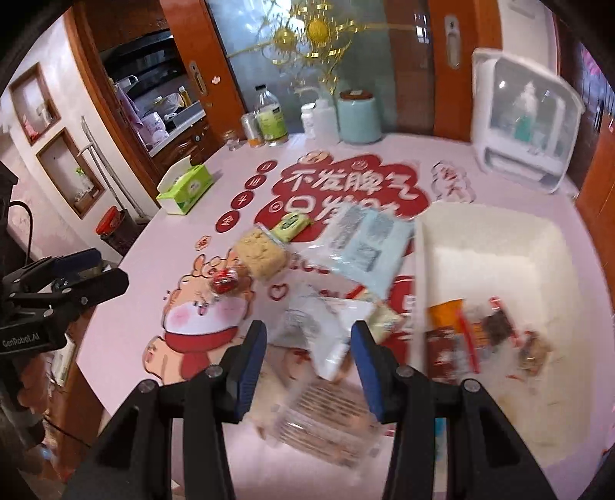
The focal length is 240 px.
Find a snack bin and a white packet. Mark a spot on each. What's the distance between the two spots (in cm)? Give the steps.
Snack bin: pixel (475, 252), depth ≈ 29.2 cm
White packet: pixel (364, 244), depth ≈ 31.6 cm
Gap in the image plane ≈ 17.8 cm
Depth gap = 31.6 - 29.2 = 2.4 cm
Total distance = sqrt(gap in the image plane^2 + depth gap^2) = sqrt(17.8^2 + 2.4^2) = 18.0 cm
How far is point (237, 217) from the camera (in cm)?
45.9
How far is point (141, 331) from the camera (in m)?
0.343
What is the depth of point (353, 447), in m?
0.168
